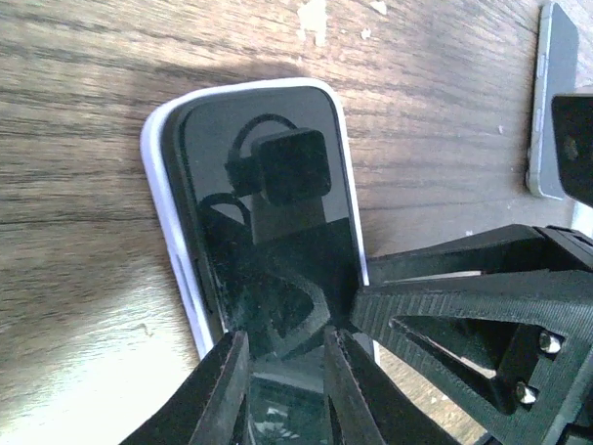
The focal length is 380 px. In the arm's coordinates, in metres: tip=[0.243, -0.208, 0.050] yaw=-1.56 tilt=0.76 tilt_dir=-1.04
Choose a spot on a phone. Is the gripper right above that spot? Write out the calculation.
Phone: at (557, 51)
Spot straight below the gripper: (229, 322)
Error right in the picture ≈ 0.301 m
Error up in the picture ≈ 0.143 m
Picture right, in the arm's axes = (cos(yaw), sin(yaw)) = (cos(-1.56), sin(-1.56)) = (0.011, -1.000)
Picture up, in the arm's axes = (-sin(yaw), cos(yaw)) = (1.000, 0.011)
Move = error right × picture right + error up × picture up = 0.301 × (0.011, -1.000) + 0.143 × (1.000, 0.011) = (0.146, -0.299) m
New position = tip + move = (0.243, -0.208) + (0.146, -0.299) = (0.389, -0.507) m
Length of the move = √(0.146² + (-0.299)²) = 0.333 m
Lined up (within 0.02 m)? 0.333 ≥ 0.02, so no
